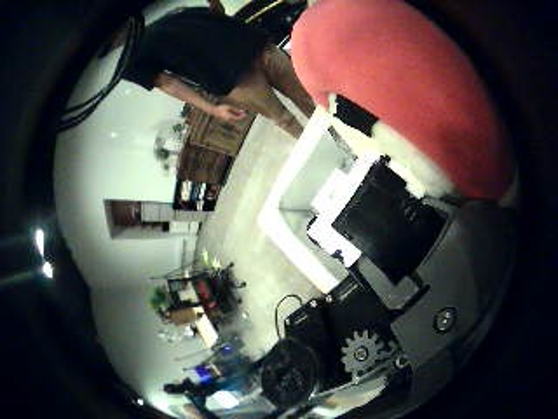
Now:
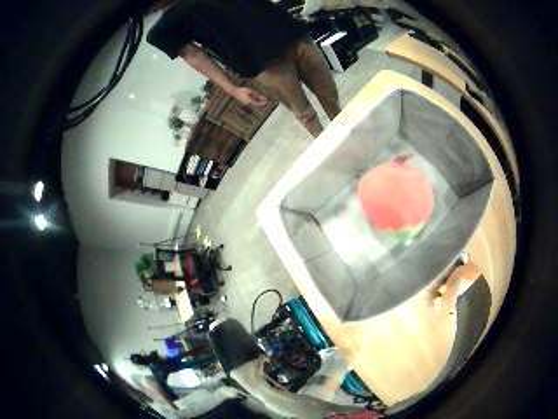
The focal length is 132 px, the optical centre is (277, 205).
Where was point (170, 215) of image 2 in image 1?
[174, 245]
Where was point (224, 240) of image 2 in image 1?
[232, 258]
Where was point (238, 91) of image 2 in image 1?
[216, 110]
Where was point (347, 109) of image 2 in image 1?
[320, 105]
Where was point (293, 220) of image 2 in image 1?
[295, 218]
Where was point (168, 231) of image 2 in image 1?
[175, 260]
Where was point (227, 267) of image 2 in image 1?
[241, 284]
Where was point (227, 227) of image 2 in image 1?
[233, 245]
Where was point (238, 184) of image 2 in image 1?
[234, 200]
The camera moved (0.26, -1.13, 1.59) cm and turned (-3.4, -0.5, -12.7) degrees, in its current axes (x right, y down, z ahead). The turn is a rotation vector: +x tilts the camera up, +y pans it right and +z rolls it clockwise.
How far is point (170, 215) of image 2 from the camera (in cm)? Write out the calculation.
In image 1: (174, 245)
Lens distortion: too large to triangulate
Depth by eye ~ 269.2 cm
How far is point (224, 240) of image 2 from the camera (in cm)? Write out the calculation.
In image 1: (232, 258)
Lens distortion: small
Corrected for the turn = (232, 258) rotated by (3.4, 0.5, 12.7) degrees = (225, 238)
Shift in y = 238 - 240 = -2 px, too small to triangulate
Depth by eye ~ 205.2 cm
